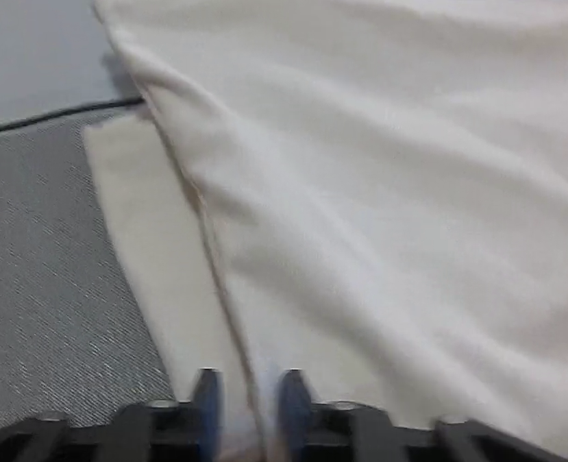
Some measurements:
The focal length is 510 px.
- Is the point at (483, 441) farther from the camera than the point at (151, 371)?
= no
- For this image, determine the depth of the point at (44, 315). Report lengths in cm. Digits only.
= 19.9
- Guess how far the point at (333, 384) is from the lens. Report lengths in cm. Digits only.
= 17.2
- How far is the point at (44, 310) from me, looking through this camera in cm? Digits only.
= 20.0
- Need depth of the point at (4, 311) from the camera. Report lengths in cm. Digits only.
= 19.6
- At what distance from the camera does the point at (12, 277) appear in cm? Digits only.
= 20.2
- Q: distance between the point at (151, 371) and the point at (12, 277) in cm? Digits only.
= 7.5
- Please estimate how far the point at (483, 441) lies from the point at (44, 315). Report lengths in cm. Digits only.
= 18.0
